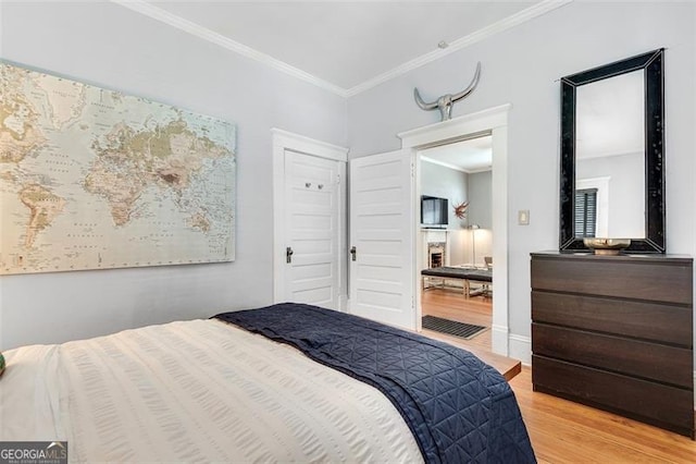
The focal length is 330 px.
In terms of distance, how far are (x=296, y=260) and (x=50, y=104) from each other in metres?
2.28

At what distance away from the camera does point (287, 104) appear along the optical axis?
3502 millimetres

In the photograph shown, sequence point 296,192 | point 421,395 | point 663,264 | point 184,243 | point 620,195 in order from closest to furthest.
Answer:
point 421,395, point 663,264, point 620,195, point 184,243, point 296,192

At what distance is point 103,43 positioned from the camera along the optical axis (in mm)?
2361

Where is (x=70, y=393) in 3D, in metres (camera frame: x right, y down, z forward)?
(-0.82, 0.48, 0.98)

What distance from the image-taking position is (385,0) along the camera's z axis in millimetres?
2502

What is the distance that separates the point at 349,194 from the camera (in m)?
4.06

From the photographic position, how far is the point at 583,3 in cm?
242

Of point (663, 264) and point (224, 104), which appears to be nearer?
point (663, 264)

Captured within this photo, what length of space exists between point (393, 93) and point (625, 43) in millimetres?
1991

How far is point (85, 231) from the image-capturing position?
2.22 metres

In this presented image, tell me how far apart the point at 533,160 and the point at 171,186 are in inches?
114

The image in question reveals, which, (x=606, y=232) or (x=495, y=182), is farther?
(x=495, y=182)

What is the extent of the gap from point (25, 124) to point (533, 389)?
372 cm

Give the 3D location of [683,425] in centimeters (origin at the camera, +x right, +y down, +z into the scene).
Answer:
(181, 104, 179)

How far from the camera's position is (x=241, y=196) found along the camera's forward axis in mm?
3105

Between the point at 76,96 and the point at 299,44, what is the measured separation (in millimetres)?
1813

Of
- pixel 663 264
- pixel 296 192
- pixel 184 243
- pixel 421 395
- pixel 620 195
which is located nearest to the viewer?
pixel 421 395

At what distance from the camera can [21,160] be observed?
6.57ft

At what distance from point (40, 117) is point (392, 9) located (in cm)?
254

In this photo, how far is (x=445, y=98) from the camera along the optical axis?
316cm

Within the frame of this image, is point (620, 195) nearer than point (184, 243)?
Yes

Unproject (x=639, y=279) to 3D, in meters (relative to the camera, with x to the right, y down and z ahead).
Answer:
(1.69, 0.27, 1.92)
